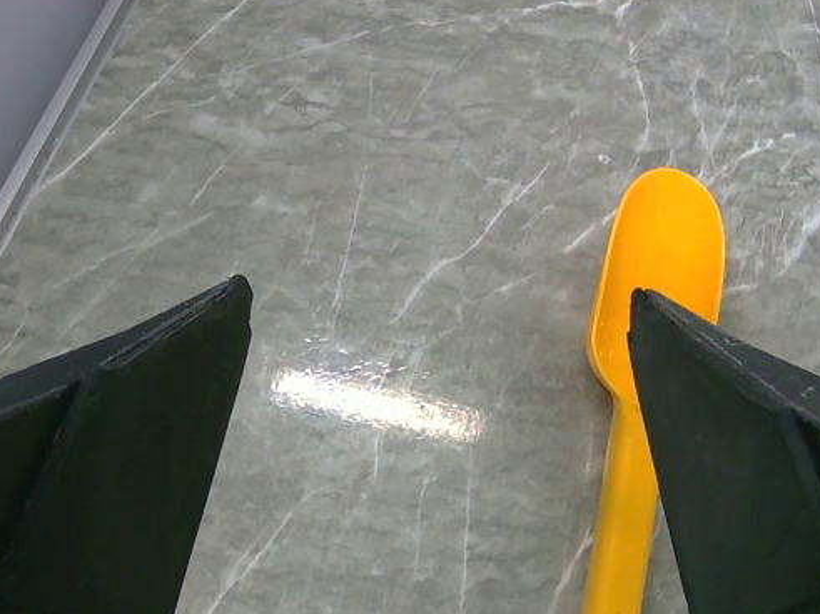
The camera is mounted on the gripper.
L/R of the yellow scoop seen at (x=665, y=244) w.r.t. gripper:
Right
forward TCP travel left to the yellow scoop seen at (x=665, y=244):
11.5 centimeters
